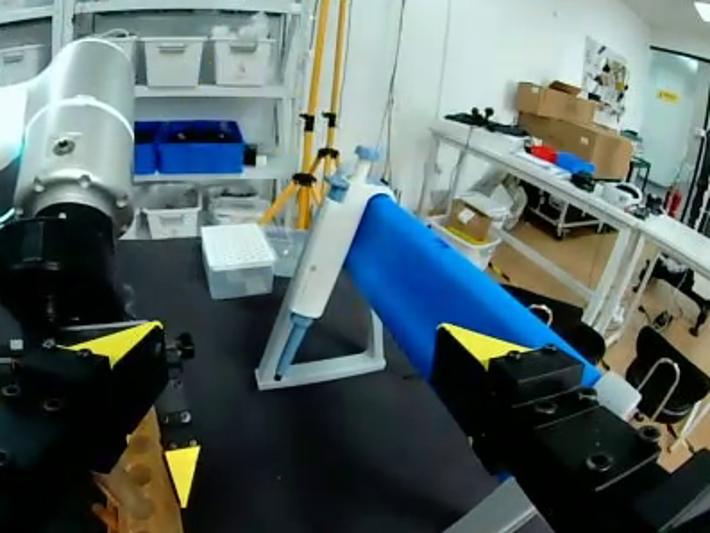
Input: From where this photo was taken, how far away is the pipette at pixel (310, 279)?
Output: Estimated at 0.299 metres.
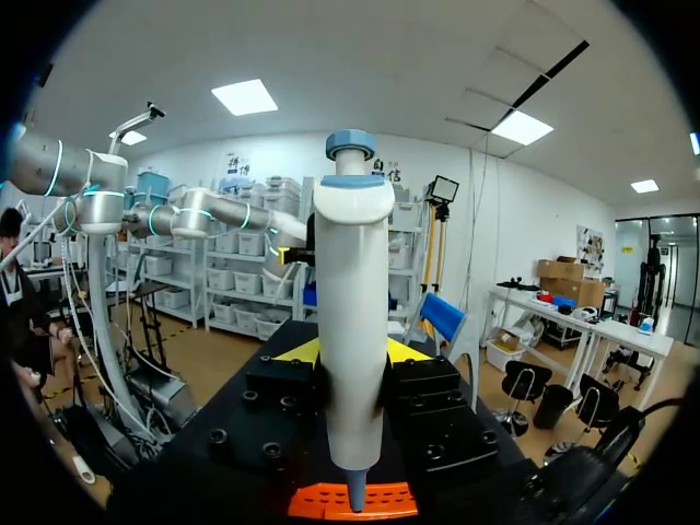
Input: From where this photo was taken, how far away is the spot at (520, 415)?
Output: Estimated at 1.020 metres.
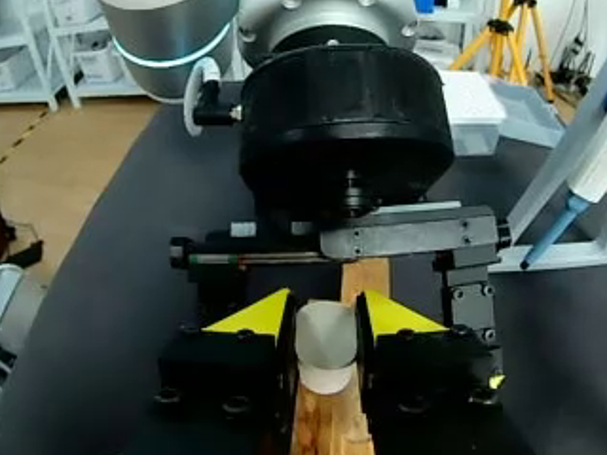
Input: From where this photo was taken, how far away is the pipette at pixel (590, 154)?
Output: Estimated at 0.206 metres.
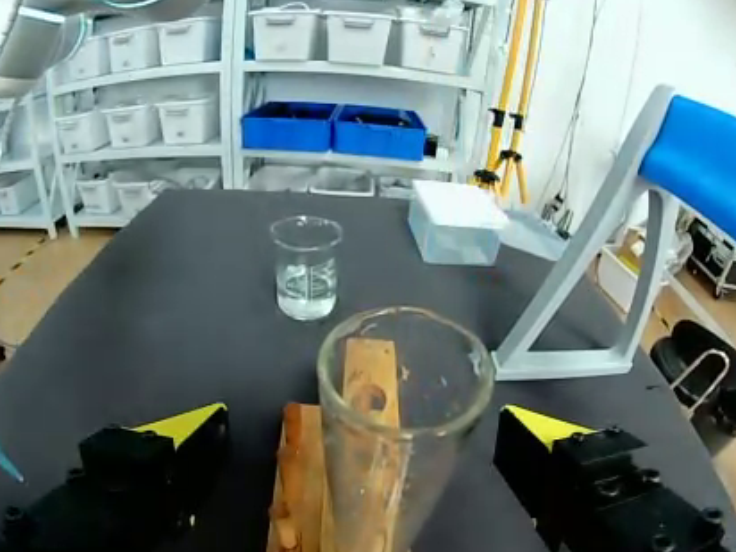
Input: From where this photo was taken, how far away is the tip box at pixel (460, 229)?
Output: Estimated at 0.445 metres.
